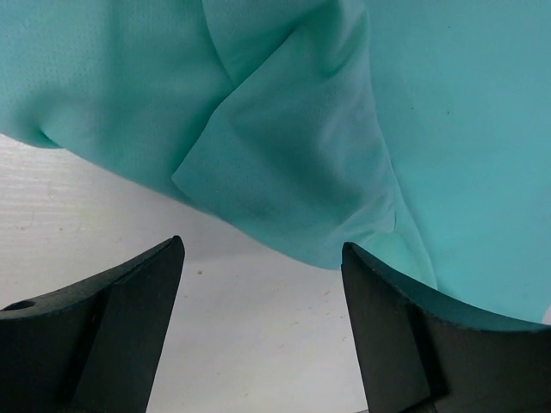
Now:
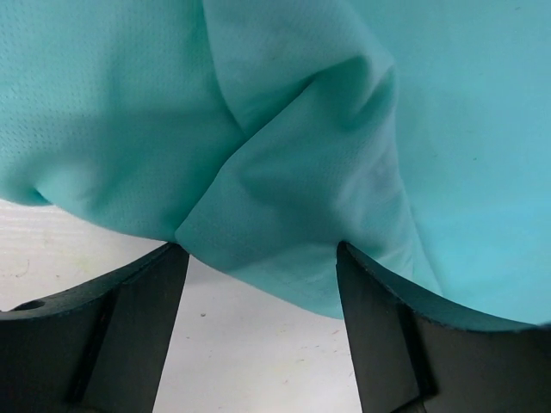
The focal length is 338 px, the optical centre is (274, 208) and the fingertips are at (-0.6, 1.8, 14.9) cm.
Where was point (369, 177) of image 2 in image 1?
[349, 121]
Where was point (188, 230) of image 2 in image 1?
[185, 172]
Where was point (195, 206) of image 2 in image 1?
[190, 150]
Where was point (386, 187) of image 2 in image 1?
[365, 132]
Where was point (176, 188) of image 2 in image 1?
[172, 130]
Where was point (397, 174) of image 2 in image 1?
[375, 120]
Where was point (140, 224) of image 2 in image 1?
[139, 167]
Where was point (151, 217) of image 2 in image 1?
[149, 159]
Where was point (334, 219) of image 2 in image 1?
[319, 159]
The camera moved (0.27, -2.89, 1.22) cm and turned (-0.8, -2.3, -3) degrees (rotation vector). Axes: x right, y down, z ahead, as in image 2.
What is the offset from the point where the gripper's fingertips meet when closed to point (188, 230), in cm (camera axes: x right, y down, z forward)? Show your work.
Same point in image 1: (185, 172)
Lens distortion: small
Corrected for the turn = (185, 172) rotated by (0.8, 2.3, 3) degrees = (201, 163)
Parallax in y = 163 - 230 = -67 px
Pixels from centre = 163 - 208 = -45 px
Depth = (focal length × move down - pixels from centre × move ahead) / parallax = (338 × (-2.89) - (-45) × 1.22) / (-67) = (-976.82 - (-54.9)) / (-67) = -921.92 / (-67) = 13.8 cm
Right of the camera = (x - centre x) × depth / focal length = (188 - 274) × 13.8 / 338 = -3.5 cm
Down from the camera = (y - centre y) × depth / focal length = (230 - 208) × 13.8 / 338 = 0.9 cm
From the fingertips = (right, down, depth) - fingertips = (-3.5, 0.9, 13.8) - (-0.6, 1.8, 14.9) = (-2.9, -0.9, -1.1) cm
Would the fingertips close on that exact spot? maybe
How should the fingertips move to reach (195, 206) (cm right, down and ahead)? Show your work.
Same point in image 1: (190, 150)
Lens distortion: small
Corrected for the turn = (190, 150) rotated by (0.8, 2.3, 3) degrees = (207, 142)
Parallax in y = 142 - 206 = -64 px
Pixels from centre = 142 - 208 = -66 px
Depth = (focal length × move down - pixels from centre × move ahead) / parallax = (338 × (-2.89) - (-66) × 1.22) / (-64) = (-976.82 - (-80.52)) / (-64) = -896.3 / (-64) = 14.0 cm
Right of the camera = (x - centre x) × depth / focal length = (195 - 274) × 14.0 / 338 = -3.3 cm
Down from the camera = (y - centre y) × depth / focal length = (206 - 208) × 14.0 / 338 = -0.1 cm
From the fingertips = (right, down, depth) - fingertips = (-3.3, -0.1, 14.0) - (-0.6, 1.8, 14.9) = (-2.7, -1.9, -0.9) cm
Would the fingertips close on that exact spot? no
